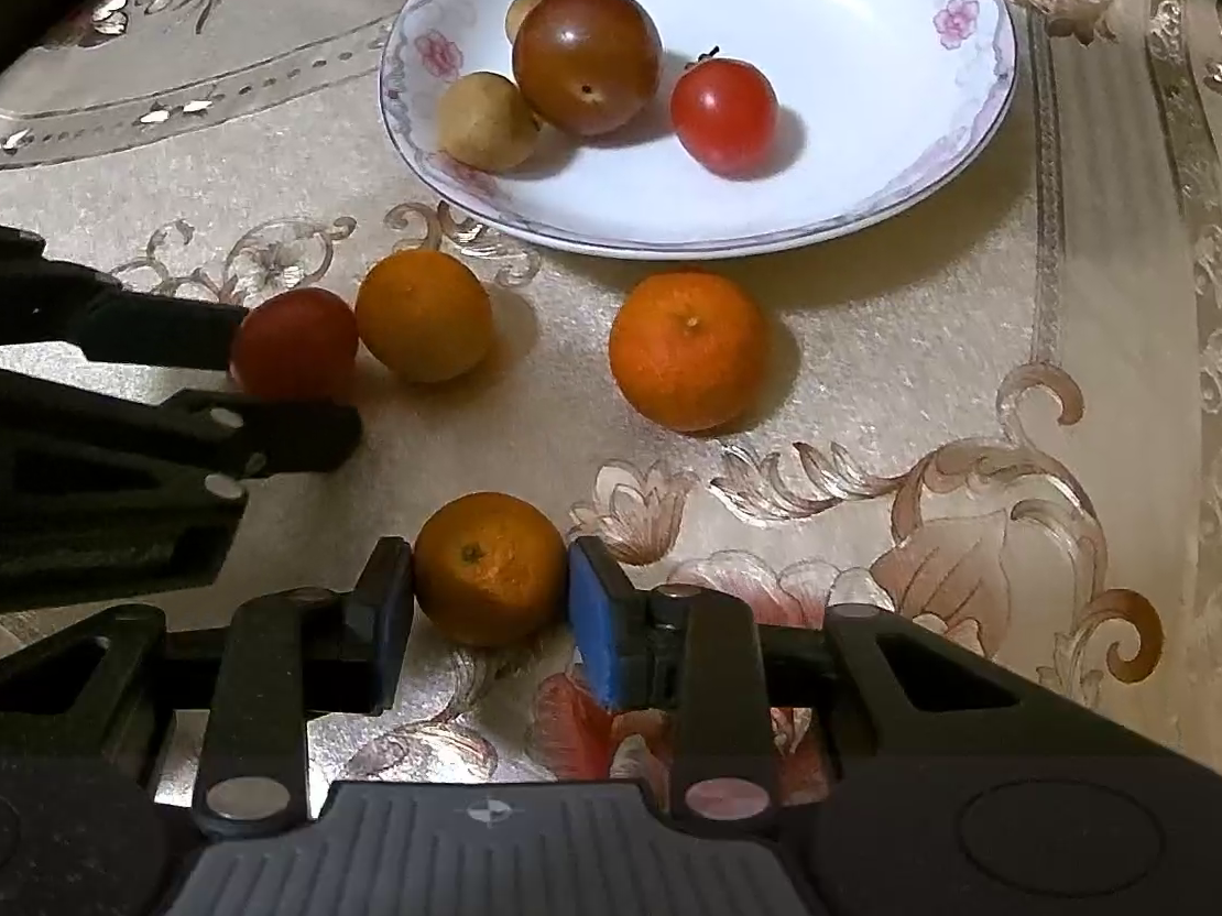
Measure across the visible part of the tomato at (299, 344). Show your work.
Physical size ≈ 3.3 cm
Edge pixels: (231, 344), (359, 344)
Apparent size = 359 − 231 = 128 px
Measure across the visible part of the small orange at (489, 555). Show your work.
Physical size ≈ 2.8 cm
Edge pixels: (489, 492), (489, 651)
Apparent size = 651 − 492 = 159 px
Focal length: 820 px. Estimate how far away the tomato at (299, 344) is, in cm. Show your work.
Depth = focal length × physical size ÷ apparent size = 820 × 3.3 ÷ 128 = 21.1 cm
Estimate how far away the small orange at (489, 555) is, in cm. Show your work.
Depth = focal length × physical size ÷ apparent size = 820 × 2.8 ÷ 159 = 14.4 cm
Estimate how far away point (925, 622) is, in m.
0.14
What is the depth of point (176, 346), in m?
0.20
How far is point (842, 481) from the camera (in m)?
0.16
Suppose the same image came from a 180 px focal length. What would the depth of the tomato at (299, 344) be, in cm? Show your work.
Depth = focal length × physical size ÷ apparent size = 180 × 3.3 ÷ 128 = 4.6 cm
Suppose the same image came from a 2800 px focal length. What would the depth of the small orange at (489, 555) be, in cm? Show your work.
Depth = focal length × physical size ÷ apparent size = 2800 × 2.8 ÷ 159 = 49.3 cm
